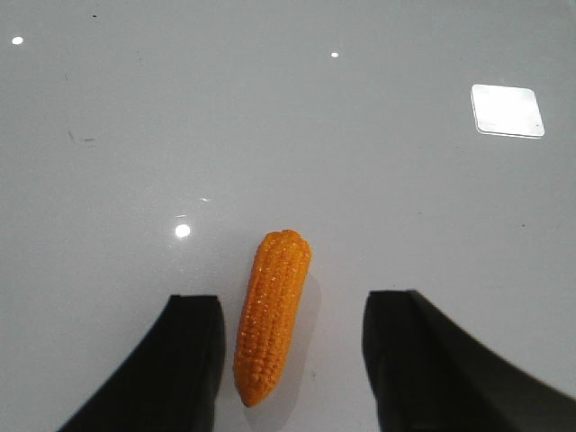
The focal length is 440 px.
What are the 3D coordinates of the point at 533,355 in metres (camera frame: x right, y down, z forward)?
(0.199, 0.121, 0.359)

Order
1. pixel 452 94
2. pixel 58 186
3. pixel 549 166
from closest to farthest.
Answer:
pixel 58 186
pixel 549 166
pixel 452 94

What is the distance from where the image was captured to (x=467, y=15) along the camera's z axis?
2.021 ft

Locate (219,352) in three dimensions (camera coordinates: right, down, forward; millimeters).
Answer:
(-15, 34, 103)

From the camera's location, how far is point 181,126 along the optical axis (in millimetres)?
483

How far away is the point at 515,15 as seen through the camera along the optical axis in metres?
0.620

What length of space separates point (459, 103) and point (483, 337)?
27.5 centimetres

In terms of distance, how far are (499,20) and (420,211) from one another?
13.98 inches

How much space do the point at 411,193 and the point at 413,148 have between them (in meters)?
0.061

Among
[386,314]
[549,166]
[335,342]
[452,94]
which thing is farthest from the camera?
[452,94]

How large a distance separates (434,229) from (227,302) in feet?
0.672

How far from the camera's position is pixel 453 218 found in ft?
1.406

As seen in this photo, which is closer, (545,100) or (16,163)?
(16,163)

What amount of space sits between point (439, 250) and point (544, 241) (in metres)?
0.101

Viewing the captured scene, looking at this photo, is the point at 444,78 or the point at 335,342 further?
the point at 444,78

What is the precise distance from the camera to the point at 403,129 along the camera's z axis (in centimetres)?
49.2

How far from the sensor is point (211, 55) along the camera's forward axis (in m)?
0.552

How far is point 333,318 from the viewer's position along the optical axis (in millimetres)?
370

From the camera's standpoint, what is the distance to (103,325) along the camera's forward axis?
0.360 meters

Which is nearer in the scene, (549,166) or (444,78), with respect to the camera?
(549,166)

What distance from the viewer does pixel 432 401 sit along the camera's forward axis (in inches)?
3.17

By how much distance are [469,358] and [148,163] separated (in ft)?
1.361

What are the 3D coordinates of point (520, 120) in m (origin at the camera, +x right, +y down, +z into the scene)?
(0.266, -0.097, 0.506)
